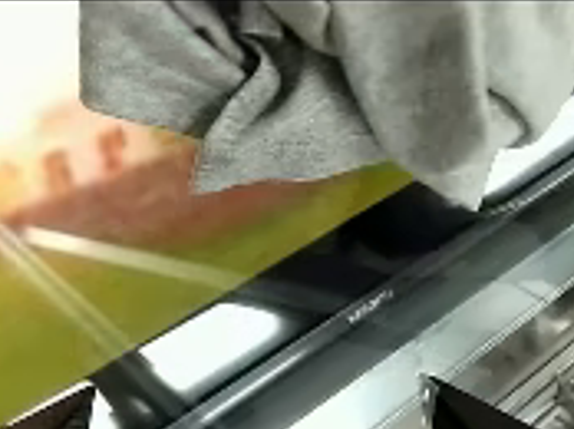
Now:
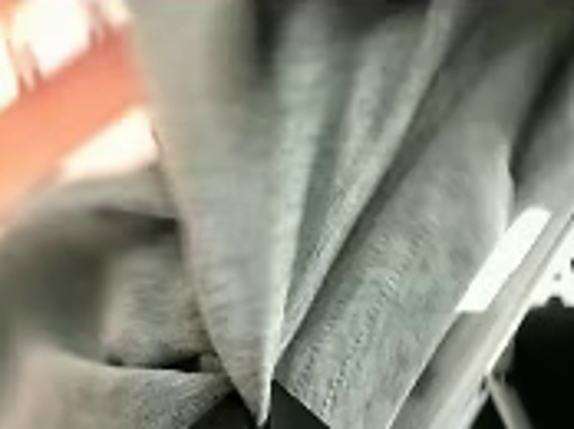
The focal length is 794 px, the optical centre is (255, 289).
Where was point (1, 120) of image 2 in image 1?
out of view
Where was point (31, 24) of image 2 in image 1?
out of view
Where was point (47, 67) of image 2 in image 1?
out of view
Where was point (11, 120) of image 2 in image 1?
out of view
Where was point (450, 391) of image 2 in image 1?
out of view
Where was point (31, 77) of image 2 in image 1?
out of view
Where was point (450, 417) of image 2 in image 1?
out of view
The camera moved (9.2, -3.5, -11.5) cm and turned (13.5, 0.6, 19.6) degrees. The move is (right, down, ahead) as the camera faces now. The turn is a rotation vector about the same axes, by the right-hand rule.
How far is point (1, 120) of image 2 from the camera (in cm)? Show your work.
In image 1: out of view, so can't triangulate
Depth by eye ≈ 36.3 cm
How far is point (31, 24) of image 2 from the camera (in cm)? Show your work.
In image 1: out of view, so can't triangulate
Depth by eye ≈ 36.4 cm
